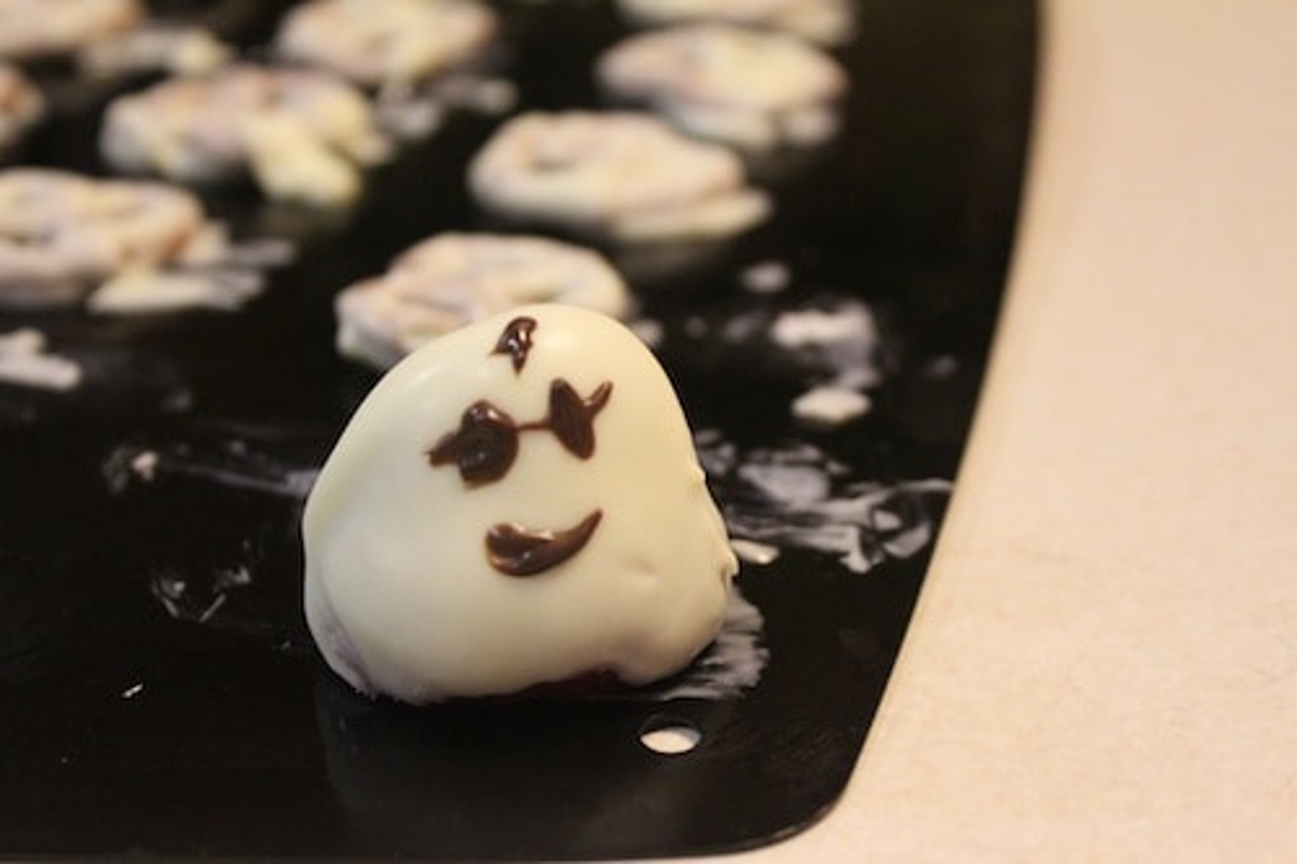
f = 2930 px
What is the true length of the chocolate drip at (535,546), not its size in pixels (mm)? 11mm.
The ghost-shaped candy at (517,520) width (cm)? 3.8cm.
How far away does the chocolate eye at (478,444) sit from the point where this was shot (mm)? 274mm.
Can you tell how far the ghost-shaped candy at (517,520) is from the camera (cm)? 27.5cm.
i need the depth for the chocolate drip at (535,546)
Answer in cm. 27.4cm.
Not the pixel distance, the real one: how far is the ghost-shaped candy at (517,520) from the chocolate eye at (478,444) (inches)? 0.3in.
